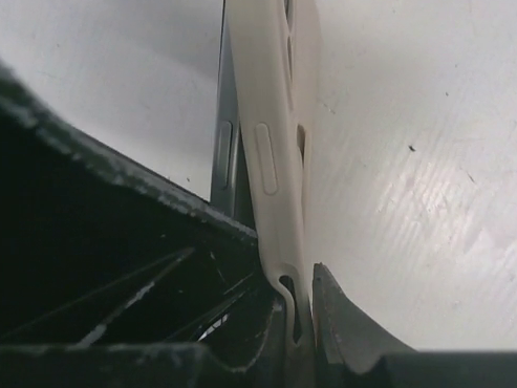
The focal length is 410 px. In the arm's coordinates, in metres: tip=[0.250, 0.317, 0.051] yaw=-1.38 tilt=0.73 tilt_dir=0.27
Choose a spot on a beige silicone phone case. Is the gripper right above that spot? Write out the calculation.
Beige silicone phone case: at (270, 6)
Spot straight below the gripper: (301, 274)
Offset right in the image ≈ -0.005 m
Offset up in the image ≈ 0.080 m
Image right, in the arm's axes = (cos(yaw), sin(yaw)) = (cos(-1.38), sin(-1.38)) = (0.190, -0.982)
Image up, in the arm's axes = (-sin(yaw), cos(yaw)) = (0.982, 0.190)
Move = offset right × image right + offset up × image up = -0.005 × (0.190, -0.982) + 0.080 × (0.982, 0.190) = (0.078, 0.020) m
Target = tip + move = (0.250, 0.317) + (0.078, 0.020) = (0.328, 0.337) m
Length of the move = √(0.078² + 0.020²) = 0.081 m
Lined up (within 0.02 m)? 0.081 ≥ 0.02, so no
